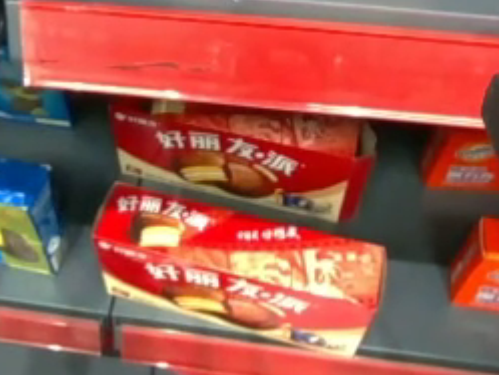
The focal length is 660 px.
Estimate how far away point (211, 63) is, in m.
0.288
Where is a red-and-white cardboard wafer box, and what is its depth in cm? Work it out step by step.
Position in the image: (277, 279)
Edges: (95, 236), (377, 305)
Size in pixels = √((377 − 95)² + (305 − 236)²) = 290 px
Actual size ≈ 23.2 cm
Distance = focal length × actual size ÷ size in pixels = 660 × 23.2 ÷ 290 = 52.8 cm
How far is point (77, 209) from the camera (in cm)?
67.0
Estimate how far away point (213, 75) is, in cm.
29.1
